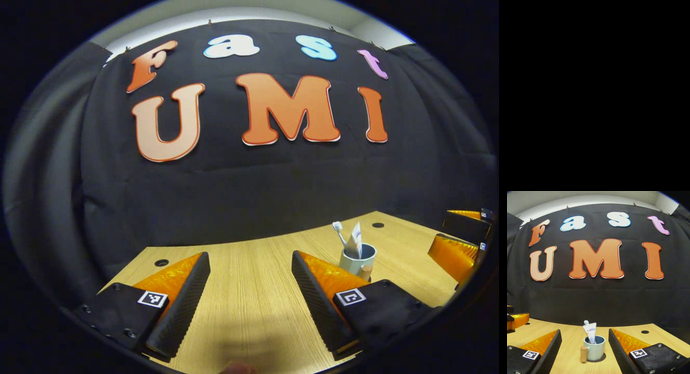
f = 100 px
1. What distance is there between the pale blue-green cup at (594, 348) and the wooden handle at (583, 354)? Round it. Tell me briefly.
Just about 0.04 meters.
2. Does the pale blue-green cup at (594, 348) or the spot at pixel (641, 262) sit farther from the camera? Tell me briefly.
The spot at pixel (641, 262).
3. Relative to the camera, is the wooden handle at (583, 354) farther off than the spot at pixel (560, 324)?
no
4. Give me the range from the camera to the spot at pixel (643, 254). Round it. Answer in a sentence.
It's 0.58 meters away.
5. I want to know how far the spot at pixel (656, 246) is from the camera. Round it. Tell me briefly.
Looks like 0.56 meters.
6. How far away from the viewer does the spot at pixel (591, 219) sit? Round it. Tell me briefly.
About 0.64 meters from the camera.
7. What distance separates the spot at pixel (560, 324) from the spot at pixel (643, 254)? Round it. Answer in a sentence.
I'd say 0.82 meters.
